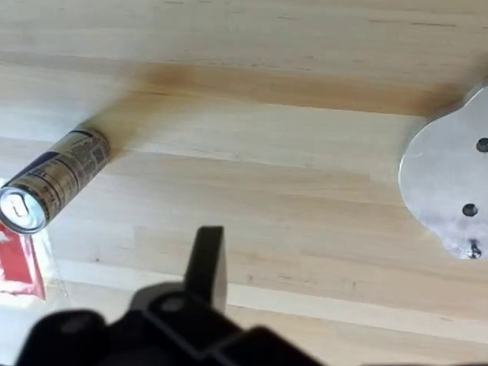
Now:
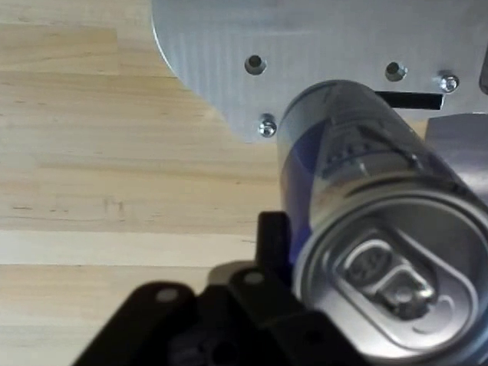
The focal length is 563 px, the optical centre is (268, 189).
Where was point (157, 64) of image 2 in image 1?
[395, 199]
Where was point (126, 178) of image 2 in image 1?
[359, 267]
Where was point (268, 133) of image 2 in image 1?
[474, 256]
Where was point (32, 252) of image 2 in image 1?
[285, 305]
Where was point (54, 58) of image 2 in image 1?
[324, 190]
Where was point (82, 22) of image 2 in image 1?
[347, 170]
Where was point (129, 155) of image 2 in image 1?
[364, 253]
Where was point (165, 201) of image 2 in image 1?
[384, 285]
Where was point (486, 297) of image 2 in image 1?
moved
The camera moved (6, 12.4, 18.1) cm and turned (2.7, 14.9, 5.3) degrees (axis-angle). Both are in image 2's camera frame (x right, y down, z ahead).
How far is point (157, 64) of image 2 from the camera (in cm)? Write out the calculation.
In image 1: (395, 199)
Lens distortion: small
With the camera's turn undone = (395, 199) rotated by (-2.7, -14.9, -5.3) degrees = (248, 220)
Disparity in y = 220 - 64 = 156 px
Pixels from centre = 220 - 189 = 31 px
Depth = (focal length * move down - pixels from centre * move ahead) / disparity = (563 * 12.4 - 31 * 18.1) / 156 = (6981.2 - 561.1) / 156 = 6420.1 / 156 = 41.2 cm
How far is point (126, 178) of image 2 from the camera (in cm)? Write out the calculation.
In image 1: (359, 267)
Lens distortion: small
With the camera's turn undone = (359, 267) rotated by (-2.7, -14.9, -5.3) degrees = (220, 292)
Disparity in y = 292 - 178 = 114 px
Pixels from centre = 292 - 189 = 103 px
Depth = (focal length * move down - pixels from centre * move ahead) / disparity = (563 * 12.4 - 103 * 18.1) / 114 = (6981.2 - 1864.3) / 114 = 5116.9 / 114 = 44.9 cm
